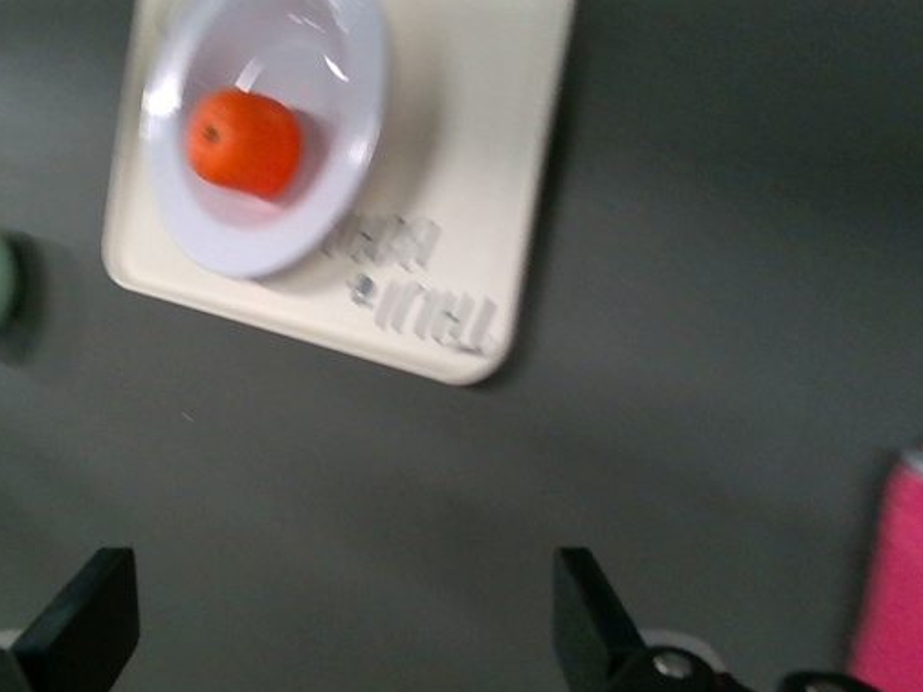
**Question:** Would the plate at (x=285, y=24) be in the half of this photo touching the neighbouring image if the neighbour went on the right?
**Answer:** No.

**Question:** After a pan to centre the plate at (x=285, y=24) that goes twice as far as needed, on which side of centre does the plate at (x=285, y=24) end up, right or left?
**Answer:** Right.

